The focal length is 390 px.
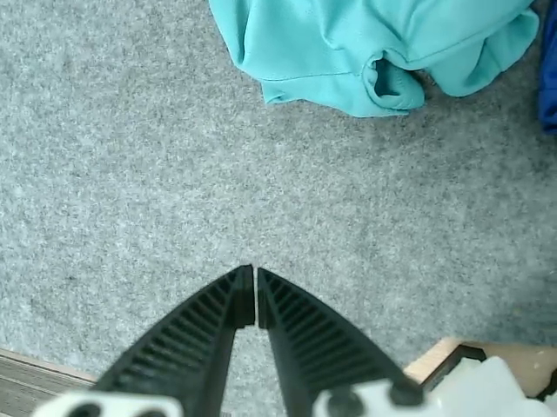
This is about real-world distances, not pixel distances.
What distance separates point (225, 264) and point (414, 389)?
0.200m

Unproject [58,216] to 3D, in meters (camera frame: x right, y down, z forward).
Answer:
(-0.165, 0.005, 0.298)

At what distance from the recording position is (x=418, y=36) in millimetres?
193

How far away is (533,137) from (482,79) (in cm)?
4.3

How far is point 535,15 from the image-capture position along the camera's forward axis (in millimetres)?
186

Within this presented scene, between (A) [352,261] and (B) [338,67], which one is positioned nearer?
(B) [338,67]

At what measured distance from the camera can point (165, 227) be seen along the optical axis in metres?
0.275

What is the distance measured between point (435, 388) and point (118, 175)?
0.811ft

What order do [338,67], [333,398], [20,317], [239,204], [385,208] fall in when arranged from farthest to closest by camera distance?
[20,317] → [239,204] → [385,208] → [338,67] → [333,398]

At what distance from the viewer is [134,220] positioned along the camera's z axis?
0.281 metres

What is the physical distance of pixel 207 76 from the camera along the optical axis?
253mm

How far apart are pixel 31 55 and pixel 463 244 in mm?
319

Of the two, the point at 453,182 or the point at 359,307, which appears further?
the point at 359,307

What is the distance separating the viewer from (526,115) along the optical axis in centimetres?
21.0

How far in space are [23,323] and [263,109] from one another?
26.3 centimetres

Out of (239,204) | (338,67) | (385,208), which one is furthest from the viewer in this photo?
(239,204)

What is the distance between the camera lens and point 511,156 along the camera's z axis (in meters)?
0.214

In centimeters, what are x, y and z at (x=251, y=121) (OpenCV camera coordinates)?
(-1.6, -5.6, 24.9)

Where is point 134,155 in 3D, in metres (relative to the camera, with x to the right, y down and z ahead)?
(-0.099, -0.038, 0.274)

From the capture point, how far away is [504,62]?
197 mm

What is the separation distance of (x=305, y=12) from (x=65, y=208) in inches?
8.66

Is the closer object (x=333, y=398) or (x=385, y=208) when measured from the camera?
(x=333, y=398)

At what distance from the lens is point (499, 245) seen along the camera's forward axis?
8.72 inches
